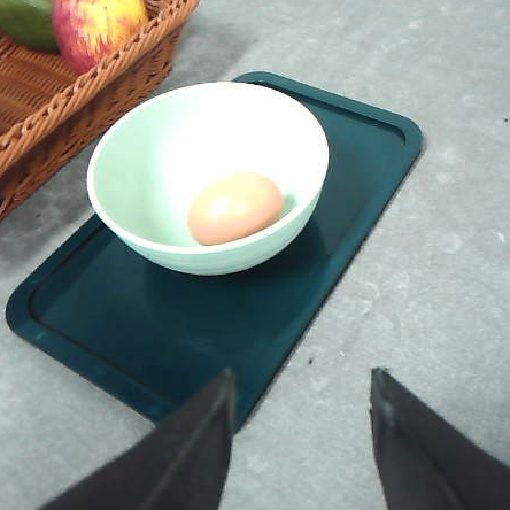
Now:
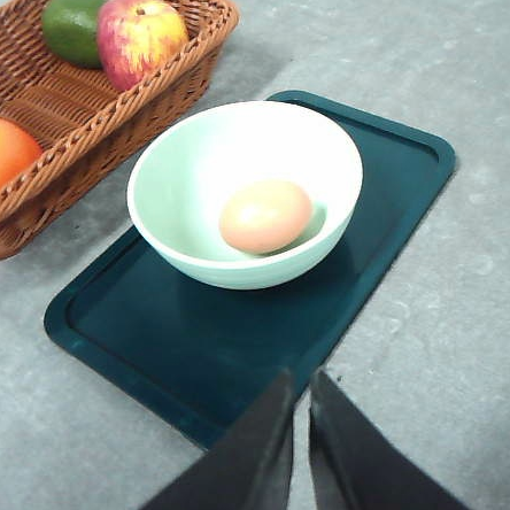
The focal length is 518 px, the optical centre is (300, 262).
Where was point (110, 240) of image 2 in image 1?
[73, 228]
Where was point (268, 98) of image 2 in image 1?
[232, 79]
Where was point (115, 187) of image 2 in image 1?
[77, 174]
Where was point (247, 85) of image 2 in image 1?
[211, 67]
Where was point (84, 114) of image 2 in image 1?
[41, 99]
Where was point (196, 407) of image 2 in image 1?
[167, 395]
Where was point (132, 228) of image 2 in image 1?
[94, 215]
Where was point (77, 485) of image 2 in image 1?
[45, 479]
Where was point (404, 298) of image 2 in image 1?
[374, 278]
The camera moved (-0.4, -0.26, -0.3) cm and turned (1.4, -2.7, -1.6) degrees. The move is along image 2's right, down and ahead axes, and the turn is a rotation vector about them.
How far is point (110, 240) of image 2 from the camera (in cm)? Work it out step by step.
In image 1: (73, 228)
Lens distortion: small
Without the rotation = (73, 228) rotated by (-1.4, 2.7, 1.6) degrees = (103, 235)
Shift in x = 103 − 110 = -7 px, too small to triangulate
Depth ≈ 35.7 cm
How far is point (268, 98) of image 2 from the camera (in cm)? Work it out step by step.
In image 1: (232, 79)
Lens distortion: small
Without the rotation = (232, 79) rotated by (-1.4, 2.7, 1.6) degrees = (262, 92)
Shift in x = 262 − 268 = -6 px, too small to triangulate
Depth ≈ 43.7 cm
